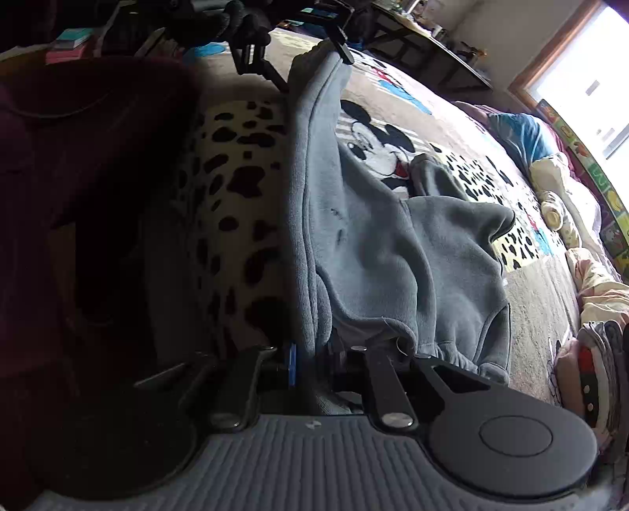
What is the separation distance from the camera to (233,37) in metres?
0.231

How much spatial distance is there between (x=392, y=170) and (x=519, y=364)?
1.114ft

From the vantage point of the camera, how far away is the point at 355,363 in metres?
0.095

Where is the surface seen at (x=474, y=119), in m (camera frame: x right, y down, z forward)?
(0.860, -0.783, 1.234)

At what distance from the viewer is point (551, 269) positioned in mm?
598

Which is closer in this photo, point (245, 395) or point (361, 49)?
point (245, 395)

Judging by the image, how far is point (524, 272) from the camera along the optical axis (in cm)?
47.1

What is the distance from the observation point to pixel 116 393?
0.190ft

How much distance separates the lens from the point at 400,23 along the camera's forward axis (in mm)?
1037

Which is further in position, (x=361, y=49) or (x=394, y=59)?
(x=394, y=59)

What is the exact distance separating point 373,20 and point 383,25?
127 millimetres

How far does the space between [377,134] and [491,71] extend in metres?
1.941

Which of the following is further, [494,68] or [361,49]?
[494,68]

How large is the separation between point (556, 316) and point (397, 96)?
670 millimetres

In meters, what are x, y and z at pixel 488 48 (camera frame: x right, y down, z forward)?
(1.294, -1.609, 1.402)

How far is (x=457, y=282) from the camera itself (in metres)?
0.289

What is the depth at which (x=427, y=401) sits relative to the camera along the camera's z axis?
0.067m

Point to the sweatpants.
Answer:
[393, 252]
